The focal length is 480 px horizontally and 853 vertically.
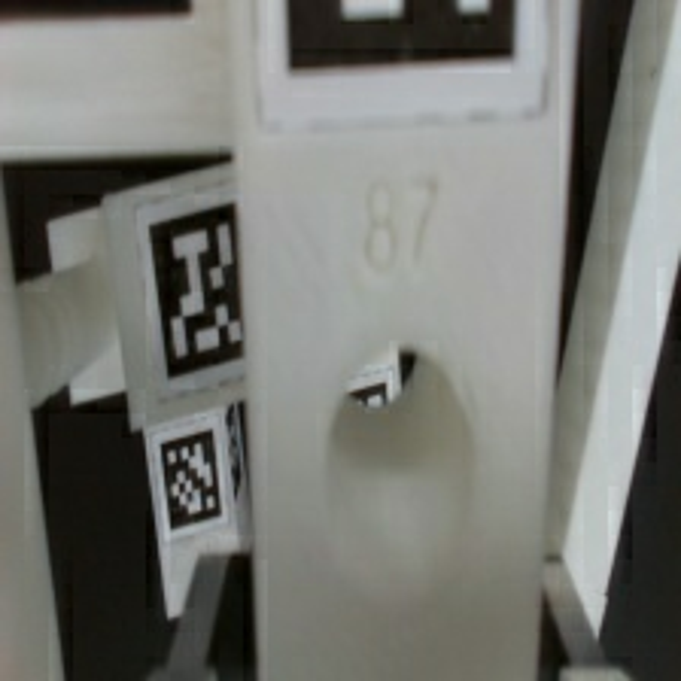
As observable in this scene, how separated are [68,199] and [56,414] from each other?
54 mm

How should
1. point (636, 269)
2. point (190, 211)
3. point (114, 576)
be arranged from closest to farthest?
1. point (190, 211)
2. point (636, 269)
3. point (114, 576)

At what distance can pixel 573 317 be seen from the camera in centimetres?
20.7

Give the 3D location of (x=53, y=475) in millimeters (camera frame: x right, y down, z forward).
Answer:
(-130, 35, 214)

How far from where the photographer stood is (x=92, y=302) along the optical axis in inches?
4.52

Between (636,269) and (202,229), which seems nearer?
(202,229)

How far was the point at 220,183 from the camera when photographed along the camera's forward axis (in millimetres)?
103

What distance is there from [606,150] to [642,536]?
0.333 feet

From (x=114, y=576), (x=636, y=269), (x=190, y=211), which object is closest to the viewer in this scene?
(x=190, y=211)

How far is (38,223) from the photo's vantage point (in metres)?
0.20

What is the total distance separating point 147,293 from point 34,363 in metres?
0.02

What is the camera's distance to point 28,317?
9.4cm

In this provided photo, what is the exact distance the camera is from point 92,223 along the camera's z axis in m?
0.13

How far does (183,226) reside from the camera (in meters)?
0.10

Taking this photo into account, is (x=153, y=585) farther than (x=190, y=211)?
Yes

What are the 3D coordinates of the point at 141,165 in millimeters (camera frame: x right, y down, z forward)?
(-85, -40, 200)

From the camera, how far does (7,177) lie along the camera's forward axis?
201 mm

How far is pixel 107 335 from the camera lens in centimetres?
12.2

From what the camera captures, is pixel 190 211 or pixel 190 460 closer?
pixel 190 211

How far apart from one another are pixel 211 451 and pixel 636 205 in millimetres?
166

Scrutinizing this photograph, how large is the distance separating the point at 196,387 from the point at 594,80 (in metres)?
0.18

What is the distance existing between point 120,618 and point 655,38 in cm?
26.0

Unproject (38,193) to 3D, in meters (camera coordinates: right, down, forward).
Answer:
(-0.129, -0.034, 0.202)
